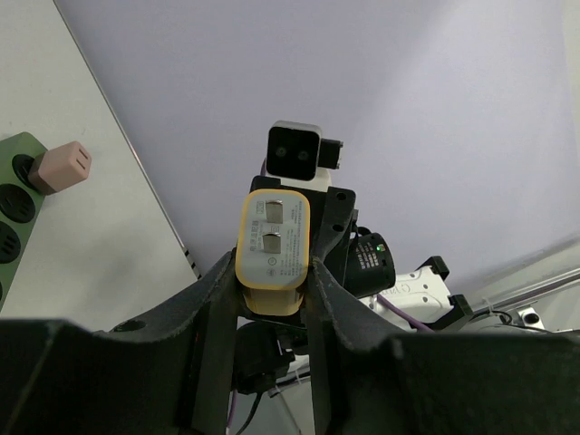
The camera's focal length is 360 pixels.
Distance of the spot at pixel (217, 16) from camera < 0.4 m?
No
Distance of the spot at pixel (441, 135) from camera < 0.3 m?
No
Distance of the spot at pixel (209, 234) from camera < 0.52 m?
No
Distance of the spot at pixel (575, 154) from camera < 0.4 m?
No
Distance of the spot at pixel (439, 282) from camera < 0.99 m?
Yes
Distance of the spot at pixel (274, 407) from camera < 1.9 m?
Yes
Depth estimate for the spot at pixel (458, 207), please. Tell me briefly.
About 0.760 m.
